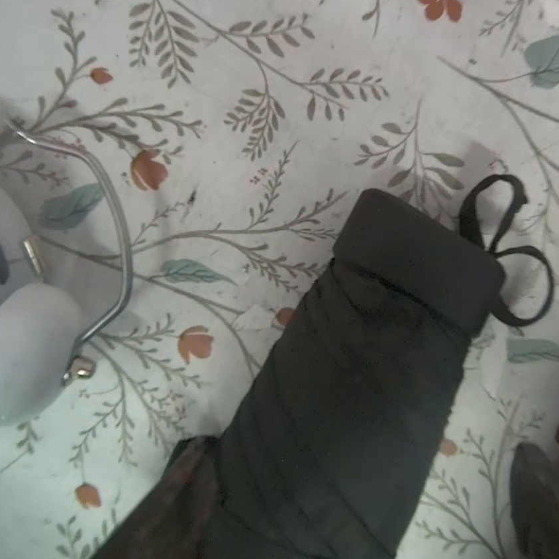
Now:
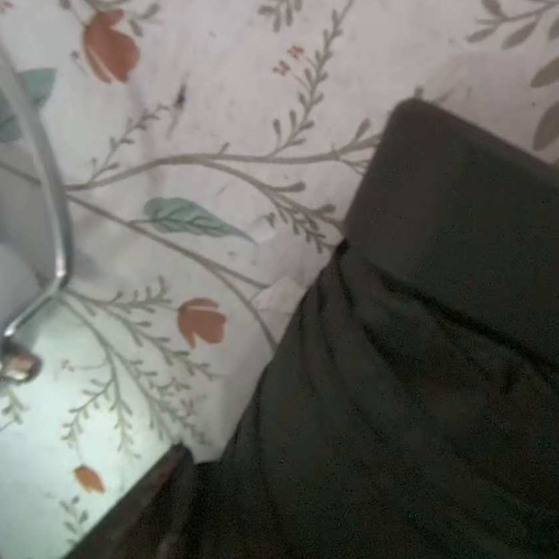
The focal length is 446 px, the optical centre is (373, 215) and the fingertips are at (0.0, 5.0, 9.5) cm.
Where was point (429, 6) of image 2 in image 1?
[334, 149]
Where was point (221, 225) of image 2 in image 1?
[213, 274]
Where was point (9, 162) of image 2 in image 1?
[64, 243]
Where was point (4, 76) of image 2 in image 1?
[72, 188]
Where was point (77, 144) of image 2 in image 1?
[118, 228]
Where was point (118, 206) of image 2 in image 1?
[142, 267]
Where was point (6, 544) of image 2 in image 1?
out of view
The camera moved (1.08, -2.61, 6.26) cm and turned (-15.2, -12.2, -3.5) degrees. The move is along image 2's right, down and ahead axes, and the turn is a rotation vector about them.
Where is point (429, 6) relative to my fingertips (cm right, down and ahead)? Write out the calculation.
Match in image 1: (334, 149)
Lens distortion: small, but non-square pixels can throw off triangulation
Depth ≈ 7.6 cm
Right of the camera ≈ 1.0 cm
Down from the camera ≈ -3.3 cm
From the fingertips = (right, down, depth) − fingertips = (1.0, -3.3, 7.6) − (0.0, 5.0, 9.5) = (1.0, -8.3, -1.9) cm
If I closed now, would that point be between the fingertips? no
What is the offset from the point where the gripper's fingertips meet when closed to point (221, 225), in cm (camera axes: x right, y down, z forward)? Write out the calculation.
Match in image 1: (213, 274)
Lens distortion: small
Corrected for the turn = (213, 274) rotated by (15.2, 12.2, 3.5) degrees = (315, 148)
Disparity in x = 315 − 221 = 94 px
Pixels from centre = 315 − 373 = -58 px
Depth = (focal length × move right − pixels from centre × move ahead) ÷ disparity = (446 × 1.08 − (-58) × 6.26) ÷ 94 = (481.68 − (-363.08)) ÷ 94 = 844.76 ÷ 94 = 9.0 cm
Right of the camera = (x − centre x) × depth ÷ focal length = (221 − 373) × 9.0 ÷ 446 = -3.1 cm
Down from the camera = (y − centre y) × depth ÷ focal length = (225 − 215) × 9.0 ÷ 446 = 0.2 cm
From the fingertips = (right, down, depth) − fingertips = (-3.1, 0.2, 9.0) − (0.0, 5.0, 9.5) = (-3.1, -4.8, -0.5) cm
If I closed now, would that point be between the fingertips? no
